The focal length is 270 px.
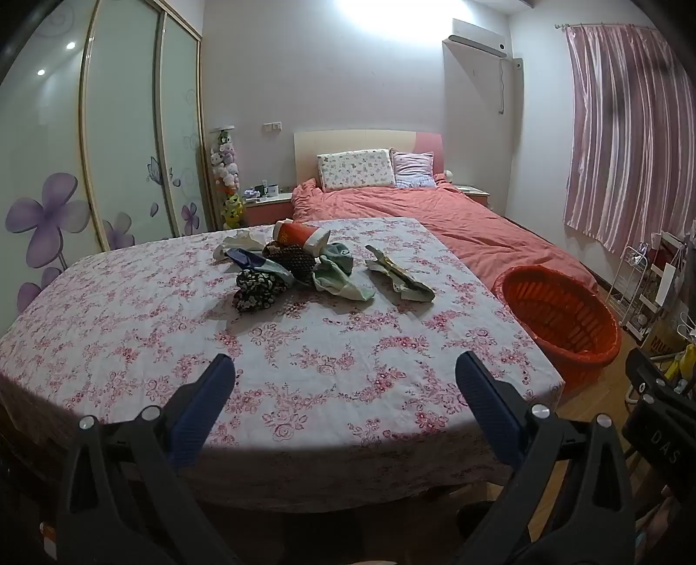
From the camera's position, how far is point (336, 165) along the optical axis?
2.19 meters

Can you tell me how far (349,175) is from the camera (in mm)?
2205

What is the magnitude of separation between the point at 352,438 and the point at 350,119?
8.687 ft

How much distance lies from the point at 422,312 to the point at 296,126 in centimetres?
244.5

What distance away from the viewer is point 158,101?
3.658 ft

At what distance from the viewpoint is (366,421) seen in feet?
0.70

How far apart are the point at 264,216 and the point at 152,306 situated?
1984 millimetres

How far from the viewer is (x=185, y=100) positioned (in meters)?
1.54

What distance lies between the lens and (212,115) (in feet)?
6.36

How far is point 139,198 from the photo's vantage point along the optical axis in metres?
1.15

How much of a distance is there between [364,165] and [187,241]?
195.5cm

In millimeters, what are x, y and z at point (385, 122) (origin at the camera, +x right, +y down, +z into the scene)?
(380, -1594, 2285)

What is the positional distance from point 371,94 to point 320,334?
2632 mm

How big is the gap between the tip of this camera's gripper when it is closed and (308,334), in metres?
0.19

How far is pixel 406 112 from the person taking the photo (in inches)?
88.69

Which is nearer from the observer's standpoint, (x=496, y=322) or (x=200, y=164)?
(x=496, y=322)

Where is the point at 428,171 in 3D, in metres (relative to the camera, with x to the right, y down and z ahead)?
(0.793, -1.092, 2.376)

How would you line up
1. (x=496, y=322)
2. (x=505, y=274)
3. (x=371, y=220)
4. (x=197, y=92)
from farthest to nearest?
(x=197, y=92)
(x=371, y=220)
(x=505, y=274)
(x=496, y=322)

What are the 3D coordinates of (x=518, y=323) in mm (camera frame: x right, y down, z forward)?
(238, 55, 315)

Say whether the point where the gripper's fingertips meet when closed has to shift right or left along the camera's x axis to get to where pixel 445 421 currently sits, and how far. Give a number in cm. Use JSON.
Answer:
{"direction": "right", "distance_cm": 8.9}

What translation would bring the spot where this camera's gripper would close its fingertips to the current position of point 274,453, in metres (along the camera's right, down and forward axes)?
(-0.061, 0.109, 0.056)

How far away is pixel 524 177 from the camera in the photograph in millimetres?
2537

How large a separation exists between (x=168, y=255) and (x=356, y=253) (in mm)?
457

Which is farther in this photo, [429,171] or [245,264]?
[429,171]

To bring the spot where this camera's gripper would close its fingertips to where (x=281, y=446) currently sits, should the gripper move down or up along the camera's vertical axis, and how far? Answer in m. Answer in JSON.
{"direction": "down", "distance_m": 0.102}

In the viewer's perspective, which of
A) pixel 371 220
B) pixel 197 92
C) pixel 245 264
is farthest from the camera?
pixel 197 92

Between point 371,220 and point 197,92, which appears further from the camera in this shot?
point 197,92
